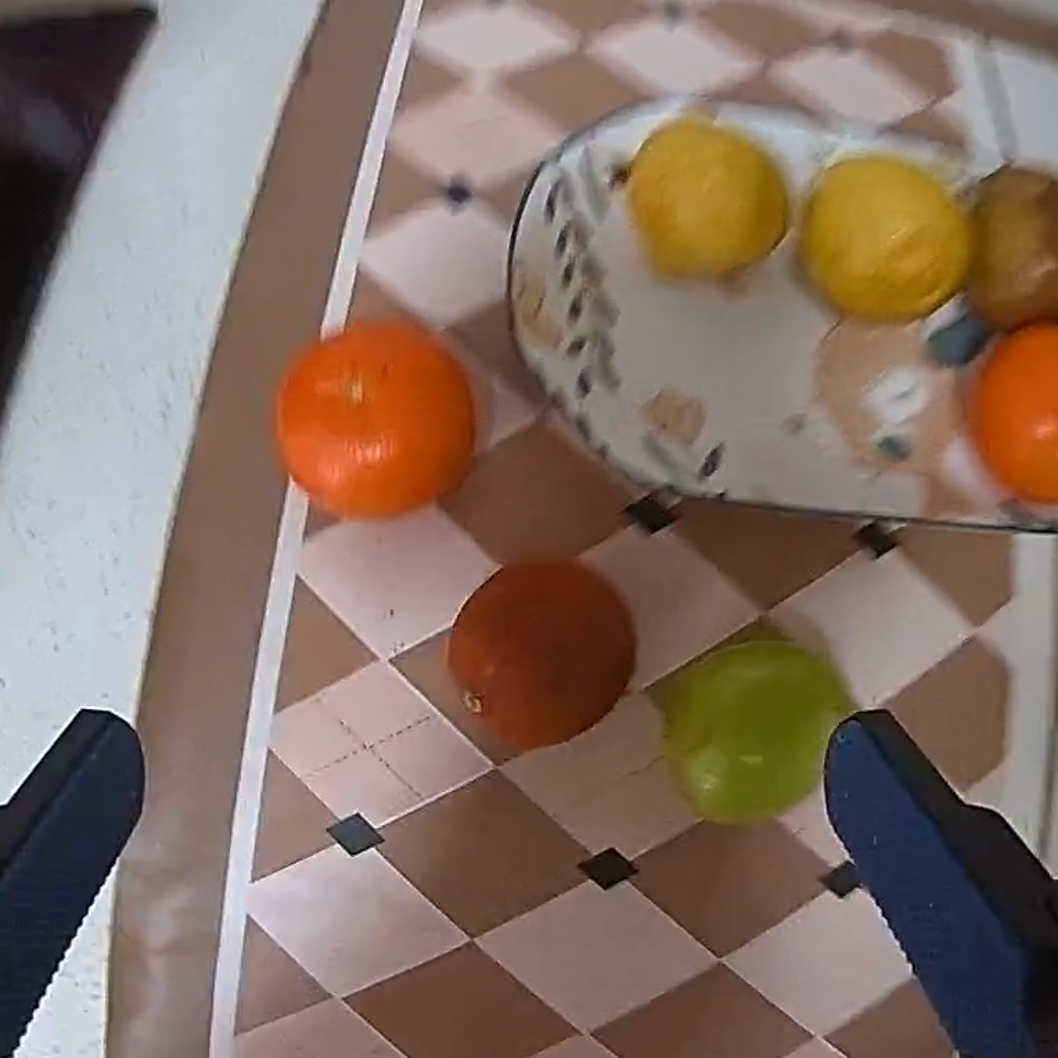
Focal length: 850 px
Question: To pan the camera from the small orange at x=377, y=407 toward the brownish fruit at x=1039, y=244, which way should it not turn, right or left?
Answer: Left.

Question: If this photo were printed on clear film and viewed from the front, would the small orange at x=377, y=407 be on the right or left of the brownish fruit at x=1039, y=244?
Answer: Left.

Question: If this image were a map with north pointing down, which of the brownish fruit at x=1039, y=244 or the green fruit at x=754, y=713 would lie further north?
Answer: The green fruit.

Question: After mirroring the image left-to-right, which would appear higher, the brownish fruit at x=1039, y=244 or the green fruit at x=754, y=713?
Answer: The brownish fruit.

